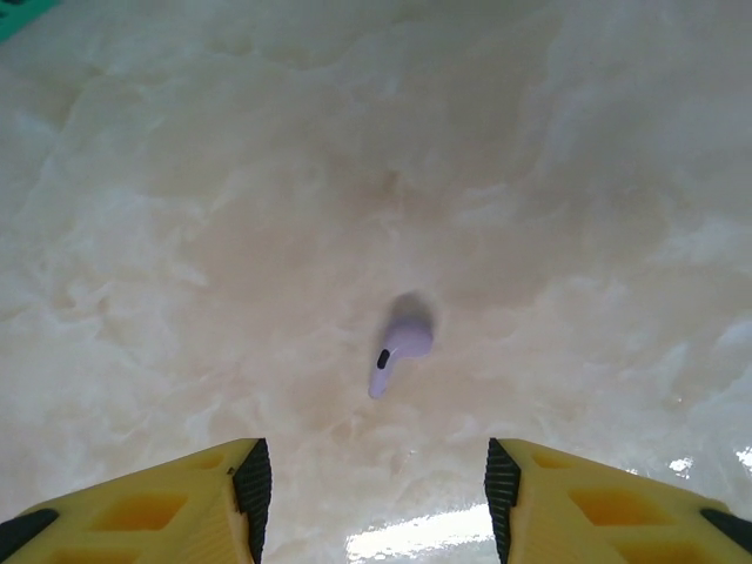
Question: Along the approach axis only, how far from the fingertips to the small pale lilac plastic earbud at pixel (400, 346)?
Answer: approximately 6.7 cm

